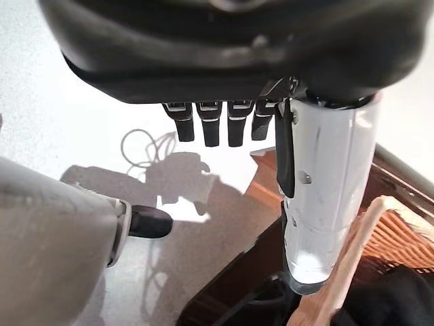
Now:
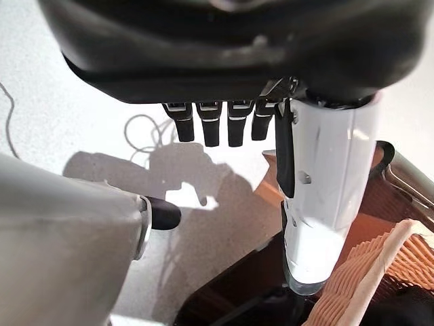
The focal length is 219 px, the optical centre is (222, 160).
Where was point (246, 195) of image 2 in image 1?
[237, 197]
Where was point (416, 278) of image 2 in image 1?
[400, 257]
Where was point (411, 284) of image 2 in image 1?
[397, 263]
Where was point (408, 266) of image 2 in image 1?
[390, 245]
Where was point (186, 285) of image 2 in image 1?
[182, 293]
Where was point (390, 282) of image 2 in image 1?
[377, 264]
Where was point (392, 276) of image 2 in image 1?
[378, 257]
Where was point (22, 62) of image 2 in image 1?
[3, 80]
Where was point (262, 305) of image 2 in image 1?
[256, 301]
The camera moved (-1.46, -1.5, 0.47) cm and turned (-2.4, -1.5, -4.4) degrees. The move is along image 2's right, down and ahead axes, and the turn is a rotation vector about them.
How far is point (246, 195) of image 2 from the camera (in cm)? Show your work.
Same point in image 1: (237, 197)
Lens distortion: small
Corrected for the turn = (237, 197) rotated by (2.4, 1.5, 4.4) degrees = (240, 189)
Disparity in x = 240 − 246 = -6 px, too small to triangulate
Depth ≈ 55.8 cm
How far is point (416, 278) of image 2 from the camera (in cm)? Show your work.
Same point in image 1: (400, 257)
Lens distortion: small
Corrected for the turn = (400, 257) rotated by (2.4, 1.5, 4.4) degrees = (398, 262)
Disparity in x = 398 − 416 = -18 px
Pixels from centre = 398 − 222 = 176 px
Depth = (focal length × move right − pixels from centre × move ahead) ÷ disparity = (219 × (-1.46) − 176 × 0.47) ÷ (-18) = (-319.74 − 82.72) ÷ (-18) = -402.46 ÷ (-18) = 22.4 cm
